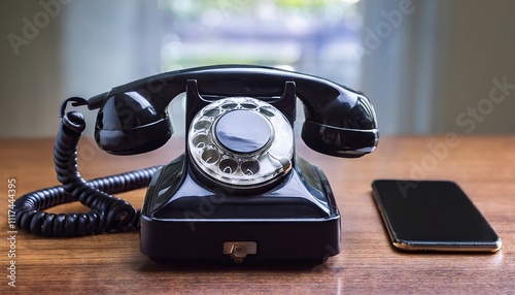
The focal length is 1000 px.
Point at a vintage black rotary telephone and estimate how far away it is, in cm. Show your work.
Pixel: (213, 167)
Edge pixels: (15, 204), (374, 145)
Size in the image = √((374 − 15)² + (204 − 145)²) = 364 px
Real size ≈ 27.2 cm
Distance = focal length × real size ÷ size in the image = 1000 × 27.2 ÷ 364 = 74.7 cm
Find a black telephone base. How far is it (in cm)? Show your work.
Pixel: (239, 220)
Edge pixels: (142, 218), (338, 220)
Size in the image = √((338 − 142)² + (220 − 218)²) = 196 px
Real size ≈ 13.9 cm
Distance = focal length × real size ÷ size in the image = 1000 × 13.9 ÷ 196 = 70.9 cm
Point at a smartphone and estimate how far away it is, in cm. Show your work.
Pixel: (433, 217)
Edge pixels: (373, 194), (501, 241)
Size in the image = √((501 − 373)² + (241 − 194)²) = 136 px
Real size ≈ 11.0 cm
Distance = focal length × real size ÷ size in the image = 1000 × 11.0 ÷ 136 = 80.9 cm
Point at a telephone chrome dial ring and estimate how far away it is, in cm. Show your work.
Pixel: (241, 141)
Edge pixels: (189, 134), (293, 150)
Size in the image = √((293 − 189)² + (150 − 134)²) = 105 px
Real size ≈ 7.8 cm
Distance = focal length × real size ÷ size in the image = 1000 × 7.8 ÷ 105 = 74.3 cm
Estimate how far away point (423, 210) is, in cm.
82.2
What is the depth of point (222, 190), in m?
0.725
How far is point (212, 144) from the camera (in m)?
0.739
